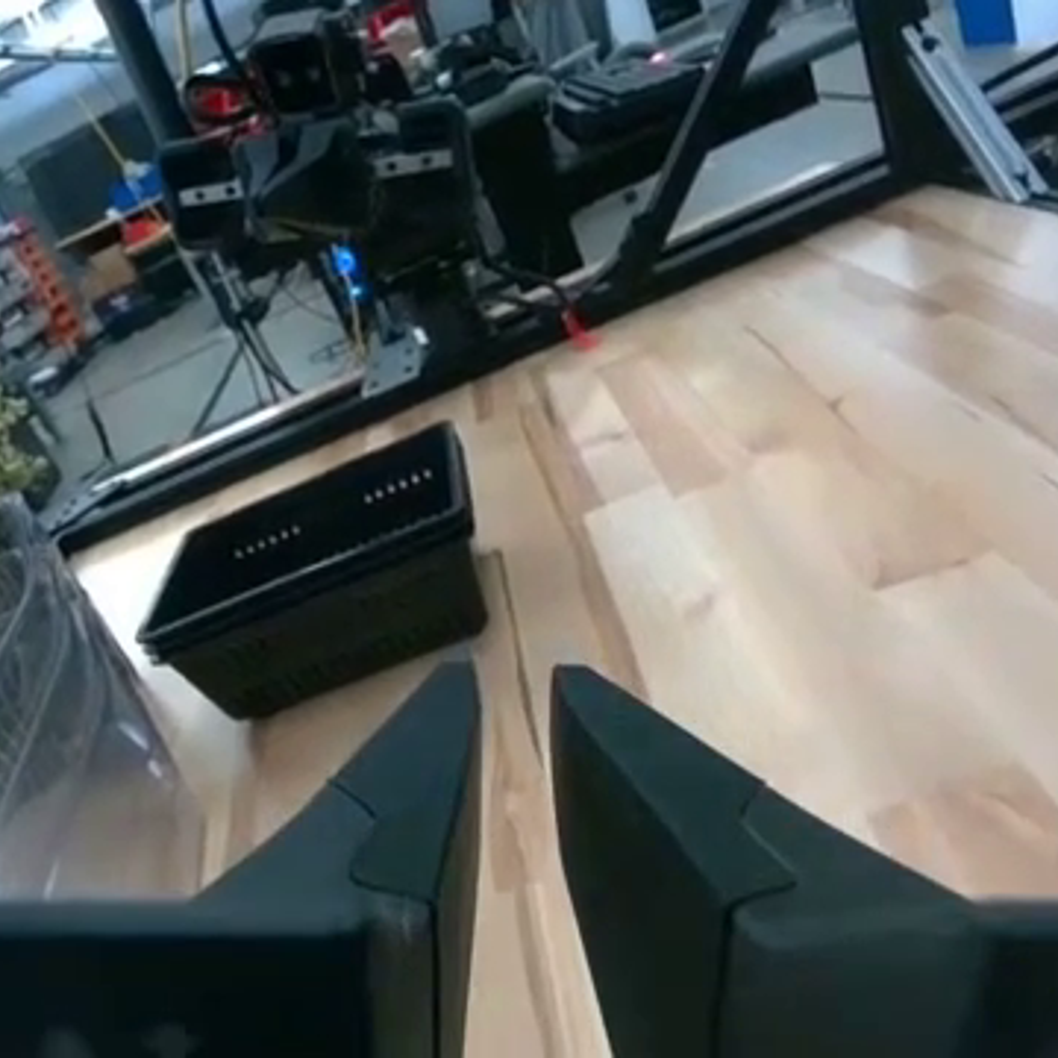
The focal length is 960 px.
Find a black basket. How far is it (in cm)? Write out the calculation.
Position in the image: (318, 586)
Opposite edges: (149, 656), (475, 521)
Size in the image = sqrt((475 - 149)^2 + (656 - 521)^2) = 353 px
Actual size ≈ 15.5 cm
Depth = focal length * actual size / size in the image = 960 * 15.5 / 353 = 42.2 cm
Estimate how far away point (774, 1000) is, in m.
0.054
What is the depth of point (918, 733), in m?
0.272
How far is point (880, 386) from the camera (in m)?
0.428
